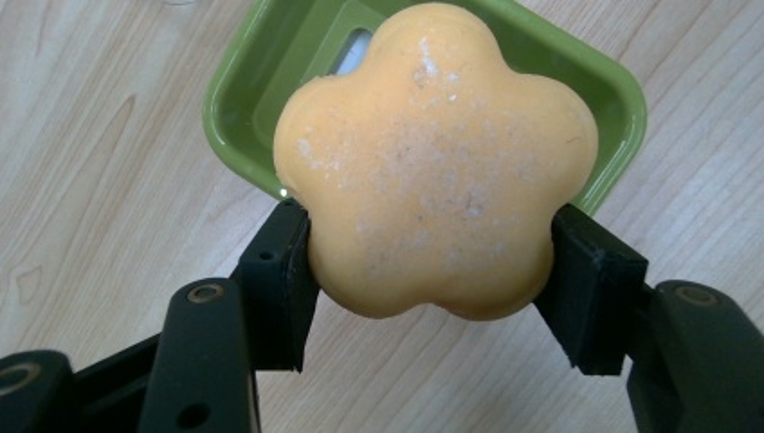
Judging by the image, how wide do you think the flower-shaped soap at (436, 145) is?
2.6 in.

